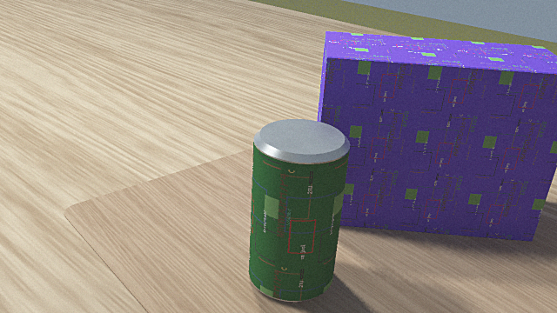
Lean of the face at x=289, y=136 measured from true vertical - 90°
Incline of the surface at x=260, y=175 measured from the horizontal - 90°
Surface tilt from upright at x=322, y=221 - 0°
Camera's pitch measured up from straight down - 63°
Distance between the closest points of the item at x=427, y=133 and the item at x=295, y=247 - 5 cm
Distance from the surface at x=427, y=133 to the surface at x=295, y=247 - 16 cm
